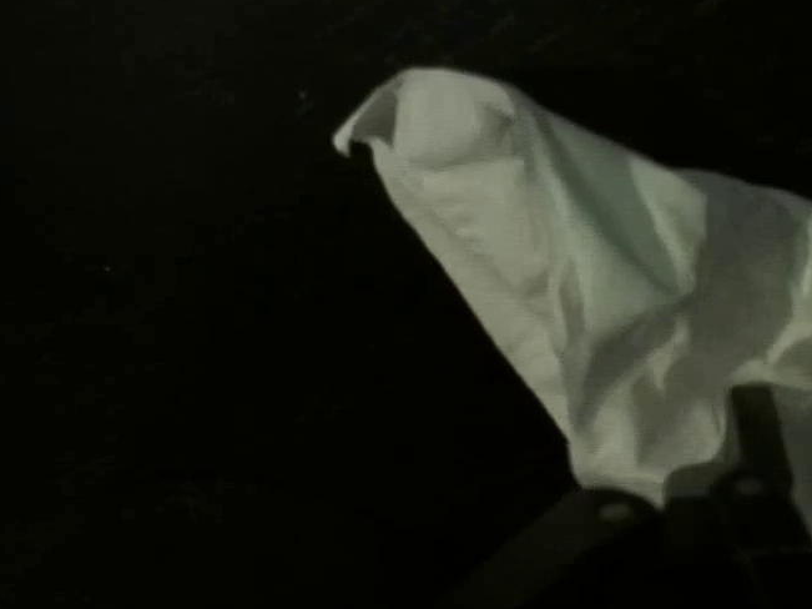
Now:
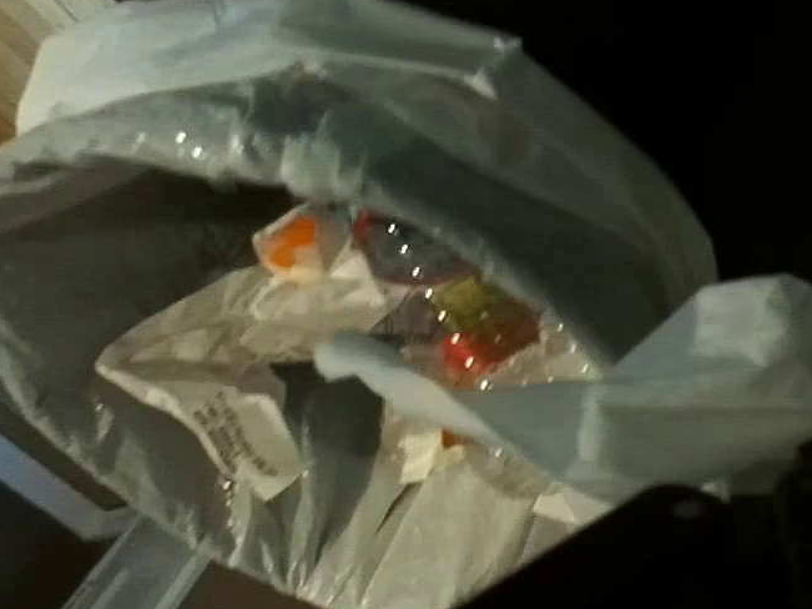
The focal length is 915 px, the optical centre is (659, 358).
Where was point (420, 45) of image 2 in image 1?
out of view
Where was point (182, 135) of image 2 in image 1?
out of view
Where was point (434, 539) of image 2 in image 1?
out of view
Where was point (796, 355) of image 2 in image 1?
moved
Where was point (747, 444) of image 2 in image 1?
moved
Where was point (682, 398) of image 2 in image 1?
moved
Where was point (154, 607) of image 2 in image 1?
out of view
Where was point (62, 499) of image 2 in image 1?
out of view
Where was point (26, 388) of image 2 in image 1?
out of view
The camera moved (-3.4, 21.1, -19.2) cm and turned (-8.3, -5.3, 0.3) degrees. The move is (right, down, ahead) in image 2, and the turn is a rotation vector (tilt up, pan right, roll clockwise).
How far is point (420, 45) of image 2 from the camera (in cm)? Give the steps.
Same point in image 1: out of view, so can't triangulate
Depth by eye ≈ 27.4 cm
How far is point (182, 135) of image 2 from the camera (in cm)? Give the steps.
Same point in image 1: out of view, so can't triangulate
Depth by eye ≈ 23.6 cm
